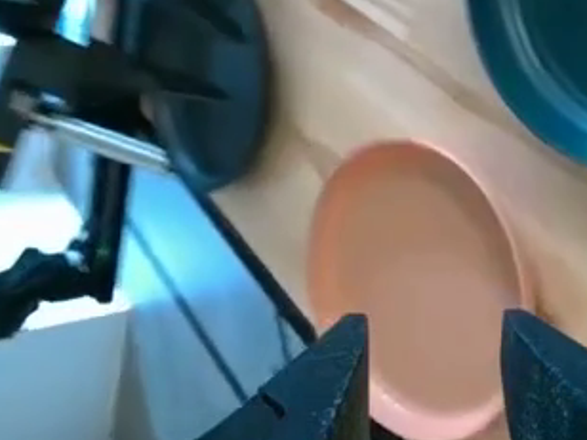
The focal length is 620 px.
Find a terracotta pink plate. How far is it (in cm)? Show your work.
Location: (412, 248)
Endpoints: (345, 163), (496, 417)
Size in pixels = √((496 - 345)² + (417 - 163)²) = 295 px
Real size ≈ 18.4 cm
Distance = focal length × real size / size in pixels = 620 × 18.4 / 295 = 38.7 cm
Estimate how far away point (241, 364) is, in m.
2.221
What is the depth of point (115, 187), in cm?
73.7
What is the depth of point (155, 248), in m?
2.672
